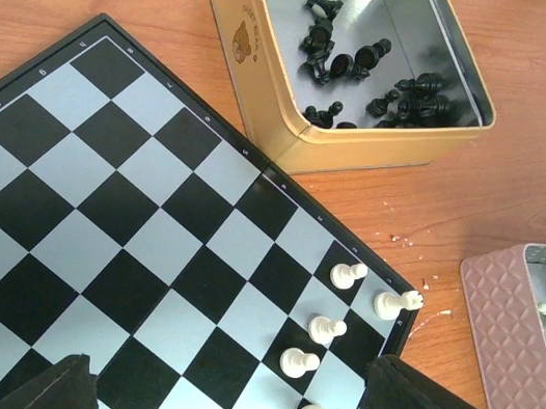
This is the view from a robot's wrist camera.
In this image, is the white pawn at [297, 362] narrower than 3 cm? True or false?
true
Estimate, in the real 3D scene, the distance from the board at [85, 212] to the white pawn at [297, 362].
13.7 cm
